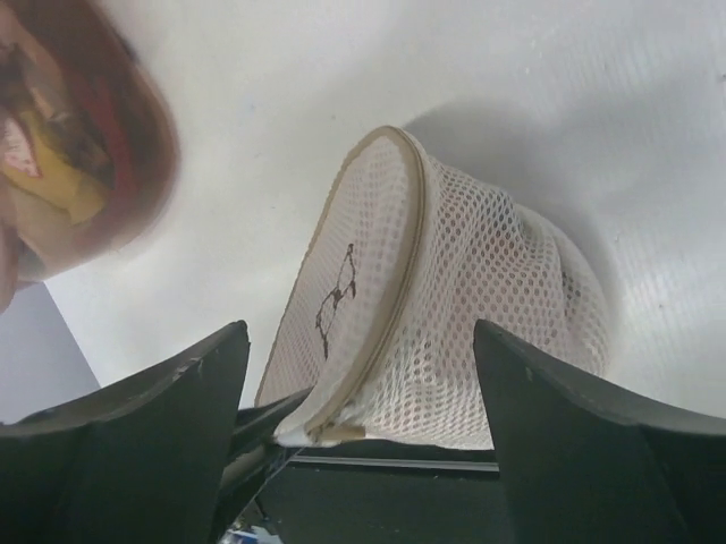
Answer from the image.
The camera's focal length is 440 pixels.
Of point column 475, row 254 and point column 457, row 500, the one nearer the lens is point column 475, row 254.
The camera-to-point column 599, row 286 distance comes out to 22.6 cm.
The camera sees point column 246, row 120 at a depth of 34.7 cm.
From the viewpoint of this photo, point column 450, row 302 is 17.8 cm away.
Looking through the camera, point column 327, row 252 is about 25.1 cm away.
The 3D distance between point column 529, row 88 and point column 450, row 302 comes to 12.8 cm.
